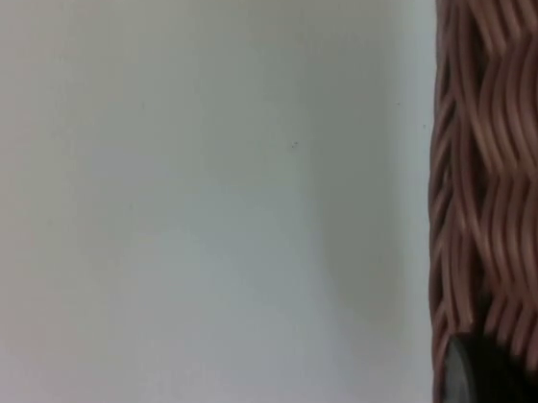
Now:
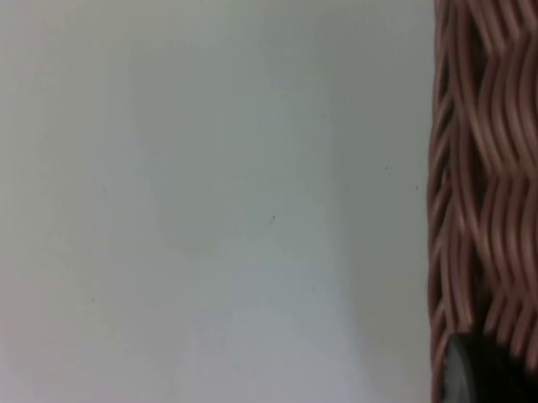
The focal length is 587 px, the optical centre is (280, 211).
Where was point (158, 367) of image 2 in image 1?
[186, 278]
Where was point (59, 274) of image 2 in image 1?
[96, 184]
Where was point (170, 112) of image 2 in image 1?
[202, 33]
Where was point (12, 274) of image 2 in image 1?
[52, 181]
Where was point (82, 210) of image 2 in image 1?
[118, 124]
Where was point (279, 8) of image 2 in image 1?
out of view
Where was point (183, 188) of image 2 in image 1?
[212, 109]
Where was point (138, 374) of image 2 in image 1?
[168, 283]
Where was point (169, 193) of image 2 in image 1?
[199, 113]
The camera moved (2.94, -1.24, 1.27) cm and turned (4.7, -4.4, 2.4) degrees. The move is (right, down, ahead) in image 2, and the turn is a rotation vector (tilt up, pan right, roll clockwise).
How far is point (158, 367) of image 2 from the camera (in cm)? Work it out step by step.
Same point in image 1: (186, 278)
Lens distortion: small
Without the rotation = (186, 278) rotated by (-4.7, 4.4, -2.4) degrees = (235, 329)
Disparity in x = 235 - 158 = 77 px
Pixels from centre = 235 - 280 = -45 px
Depth = (focal length · move right - pixels from centre · move ahead) / disparity = (587 · 2.94 - (-45) · 1.27) / 77 = (1725.78 - (-57.15)) / 77 = 1782.93 / 77 = 23.2 cm
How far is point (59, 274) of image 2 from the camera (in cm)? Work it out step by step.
Same point in image 1: (96, 184)
Lens distortion: small
Without the rotation = (96, 184) rotated by (-4.7, 4.4, -2.4) degrees = (144, 239)
Disparity in x = 144 - 59 = 85 px
Pixels from centre = 144 - 280 = -136 px
Depth = (focal length · move right - pixels from centre · move ahead) / disparity = (587 · 2.94 - (-136) · 1.27) / 85 = (1725.78 - (-172.72)) / 85 = 1898.5 / 85 = 22.3 cm
